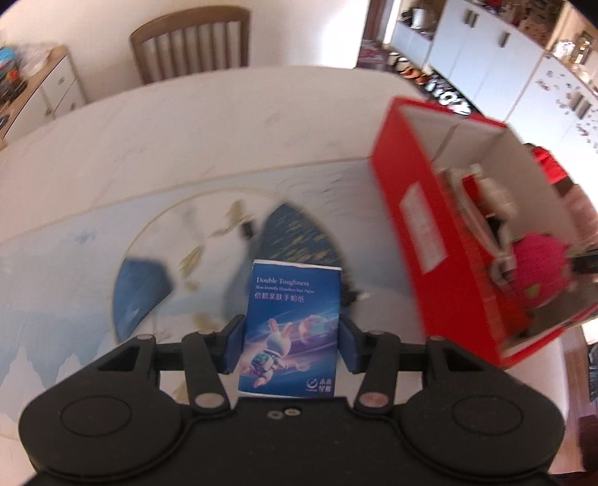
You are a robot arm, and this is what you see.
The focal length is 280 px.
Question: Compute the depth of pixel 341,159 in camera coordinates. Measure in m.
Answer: 0.336 meters

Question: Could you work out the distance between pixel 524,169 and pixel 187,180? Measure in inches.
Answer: 17.0 inches

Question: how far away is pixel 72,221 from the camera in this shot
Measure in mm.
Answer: 271 millimeters

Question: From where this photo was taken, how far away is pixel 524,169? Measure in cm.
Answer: 26.0 centimeters

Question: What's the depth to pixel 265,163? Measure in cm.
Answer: 32.4 centimeters

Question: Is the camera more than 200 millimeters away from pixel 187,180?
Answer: yes

